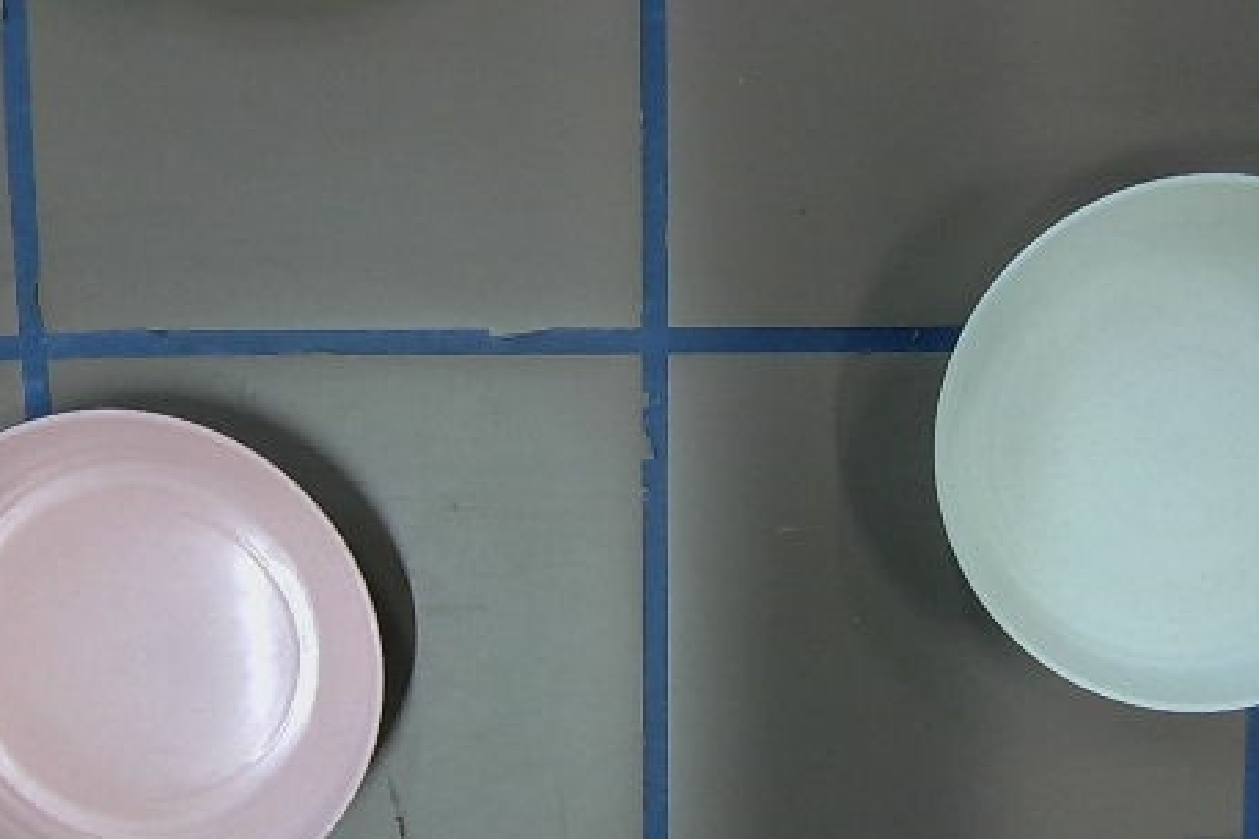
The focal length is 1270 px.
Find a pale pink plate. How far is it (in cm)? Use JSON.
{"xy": [119, 636], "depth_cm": 51.0}
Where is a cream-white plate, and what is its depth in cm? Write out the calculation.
Position in the image: (1208, 402)
Edge pixels: (1205, 174), (1205, 711)
Size in pixels = 711 - 174 = 537 px
True size ~ 20.2 cm
Distance from the camera = focal length * true size / size in pixels = 1270 * 20.2 / 537 = 47.8 cm
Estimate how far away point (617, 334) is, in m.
0.499
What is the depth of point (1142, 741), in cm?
51.3
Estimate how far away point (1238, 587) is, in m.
0.499
